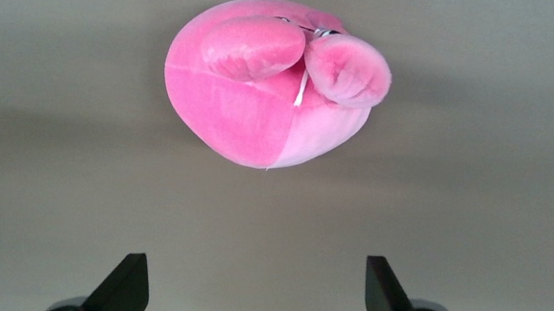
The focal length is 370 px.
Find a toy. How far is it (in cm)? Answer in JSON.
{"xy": [264, 89], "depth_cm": 25.0}
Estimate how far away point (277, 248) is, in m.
0.48
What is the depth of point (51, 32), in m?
0.38
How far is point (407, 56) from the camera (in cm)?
40.0
